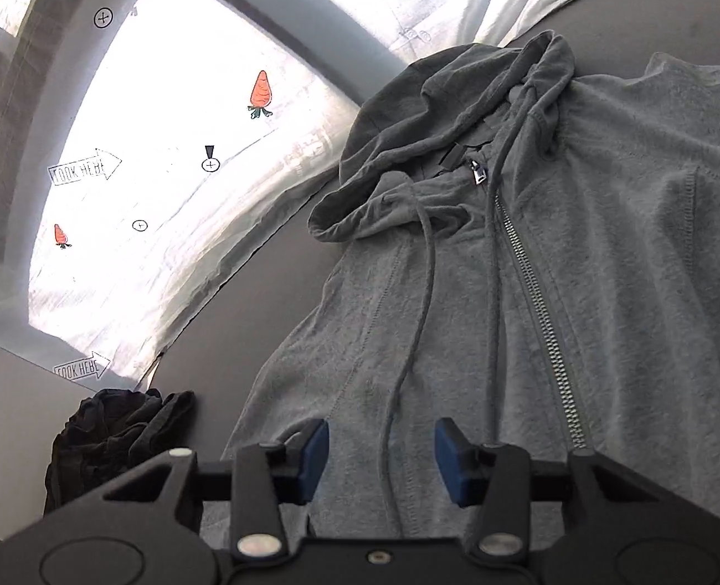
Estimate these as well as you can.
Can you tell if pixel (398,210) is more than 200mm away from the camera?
yes
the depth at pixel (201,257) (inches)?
27.6
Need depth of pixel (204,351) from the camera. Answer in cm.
59.7
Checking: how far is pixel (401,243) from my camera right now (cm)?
31.8
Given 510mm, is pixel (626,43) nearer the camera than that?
yes
